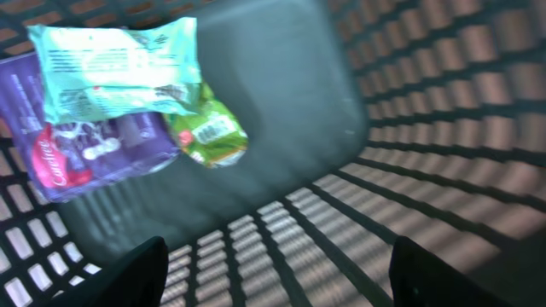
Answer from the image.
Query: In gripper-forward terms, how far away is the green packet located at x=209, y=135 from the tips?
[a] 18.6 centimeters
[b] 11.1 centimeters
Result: a
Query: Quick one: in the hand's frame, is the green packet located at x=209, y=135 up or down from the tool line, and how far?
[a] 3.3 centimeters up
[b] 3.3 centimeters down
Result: b
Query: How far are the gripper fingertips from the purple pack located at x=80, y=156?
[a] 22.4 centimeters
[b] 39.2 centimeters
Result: a
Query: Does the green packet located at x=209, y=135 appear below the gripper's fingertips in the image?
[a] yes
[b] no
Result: b
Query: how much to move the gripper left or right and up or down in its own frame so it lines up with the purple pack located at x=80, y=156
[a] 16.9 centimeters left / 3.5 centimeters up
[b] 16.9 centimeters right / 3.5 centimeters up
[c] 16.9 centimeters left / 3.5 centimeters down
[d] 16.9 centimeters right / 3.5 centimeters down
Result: c
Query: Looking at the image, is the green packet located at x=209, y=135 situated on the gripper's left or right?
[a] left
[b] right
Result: a
